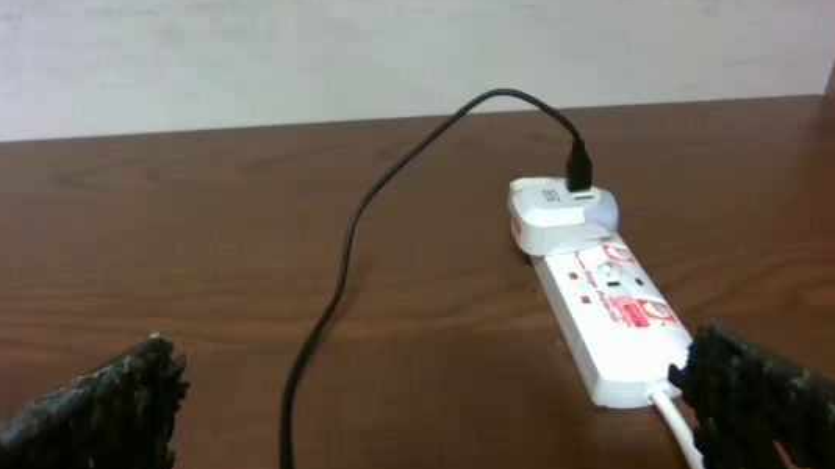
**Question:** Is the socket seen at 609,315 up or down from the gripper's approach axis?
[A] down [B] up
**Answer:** A

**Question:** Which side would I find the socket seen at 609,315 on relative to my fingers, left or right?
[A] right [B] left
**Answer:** A

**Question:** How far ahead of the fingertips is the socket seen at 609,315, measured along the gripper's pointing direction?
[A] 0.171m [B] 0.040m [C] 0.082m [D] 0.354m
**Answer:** A

